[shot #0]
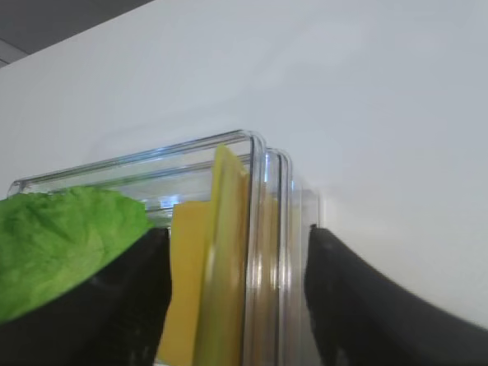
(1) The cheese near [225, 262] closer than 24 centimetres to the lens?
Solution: yes
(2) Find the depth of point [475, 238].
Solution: Point [475, 238] lies at roughly 17.6 centimetres from the camera.
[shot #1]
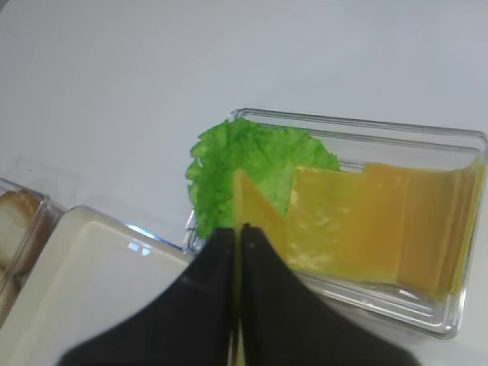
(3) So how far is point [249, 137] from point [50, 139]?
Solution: The segment joining point [249, 137] and point [50, 139] has a length of 34.9 centimetres.
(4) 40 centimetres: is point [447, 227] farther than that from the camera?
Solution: no
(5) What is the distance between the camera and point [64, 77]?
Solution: The distance from the camera to point [64, 77] is 59.8 centimetres.
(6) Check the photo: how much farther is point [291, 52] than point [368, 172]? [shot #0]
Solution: Taking point [368, 172] as the reference, point [291, 52] is farther away by 5.2 centimetres.
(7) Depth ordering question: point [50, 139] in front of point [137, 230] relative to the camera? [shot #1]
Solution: no
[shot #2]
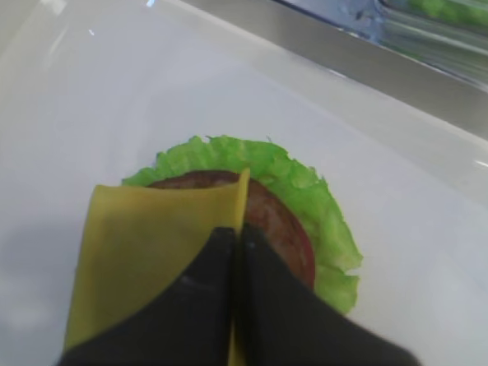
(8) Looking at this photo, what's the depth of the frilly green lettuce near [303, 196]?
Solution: The frilly green lettuce near [303, 196] sits 16.9 centimetres from the camera.
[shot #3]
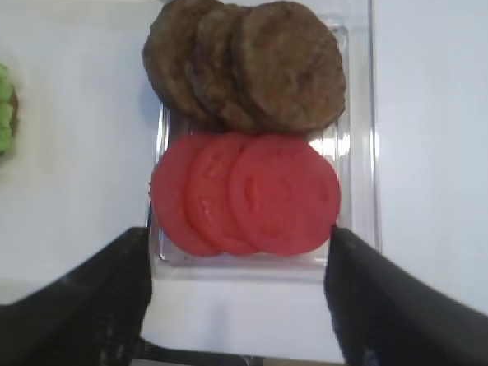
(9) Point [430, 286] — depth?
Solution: Point [430, 286] sits 27.7 centimetres from the camera.
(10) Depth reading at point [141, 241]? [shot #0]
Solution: Point [141, 241] lies at roughly 10.5 centimetres from the camera.
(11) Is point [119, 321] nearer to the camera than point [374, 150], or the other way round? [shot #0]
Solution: Of point [374, 150] and point [119, 321], the camera is closer to point [119, 321].
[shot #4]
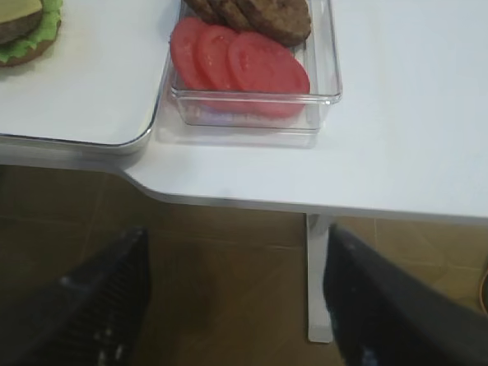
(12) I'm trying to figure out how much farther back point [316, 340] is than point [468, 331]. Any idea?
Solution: From the viewpoint, point [316, 340] is farther than point [468, 331] by approximately 110.2 centimetres.
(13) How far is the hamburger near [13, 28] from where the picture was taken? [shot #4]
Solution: The hamburger near [13, 28] appears at a camera distance of 34.0 centimetres.
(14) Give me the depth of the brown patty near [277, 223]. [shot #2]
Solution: Looking through the camera, the brown patty near [277, 223] is about 15.1 centimetres away.
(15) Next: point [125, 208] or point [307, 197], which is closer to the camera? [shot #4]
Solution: Of point [125, 208] and point [307, 197], the camera is closer to point [307, 197].
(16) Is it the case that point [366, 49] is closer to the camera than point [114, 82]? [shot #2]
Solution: yes
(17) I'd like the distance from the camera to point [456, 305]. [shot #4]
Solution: Along the camera's viewing axis, point [456, 305] is 7.7 centimetres out.
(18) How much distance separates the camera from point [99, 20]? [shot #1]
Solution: The scene depth at point [99, 20] is 62.0 centimetres.
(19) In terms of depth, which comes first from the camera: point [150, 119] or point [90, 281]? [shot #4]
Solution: Between point [150, 119] and point [90, 281], the lens is nearest to point [90, 281].
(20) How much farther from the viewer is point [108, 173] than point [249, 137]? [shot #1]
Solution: Point [108, 173] is more remote from the camera than point [249, 137] by 15.1 centimetres.
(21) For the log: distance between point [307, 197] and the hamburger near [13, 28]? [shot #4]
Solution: Point [307, 197] and the hamburger near [13, 28] sit about 28.6 centimetres from each other.
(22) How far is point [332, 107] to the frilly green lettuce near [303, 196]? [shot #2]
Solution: The segment joining point [332, 107] and the frilly green lettuce near [303, 196] has a length of 5.7 centimetres.
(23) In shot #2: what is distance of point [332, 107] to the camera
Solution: The camera is separated from point [332, 107] by 20.1 centimetres.
